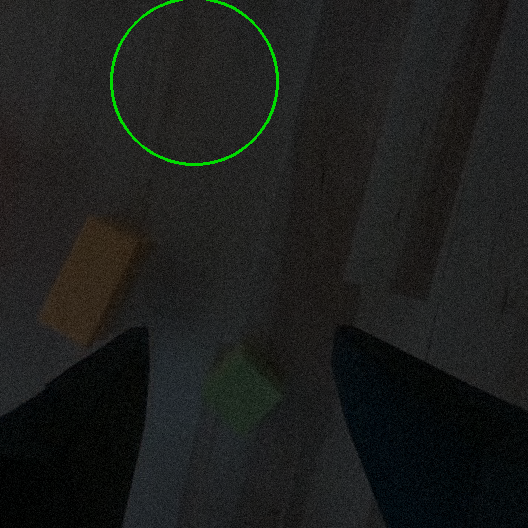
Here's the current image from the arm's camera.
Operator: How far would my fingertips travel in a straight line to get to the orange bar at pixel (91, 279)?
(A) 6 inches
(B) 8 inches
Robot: A
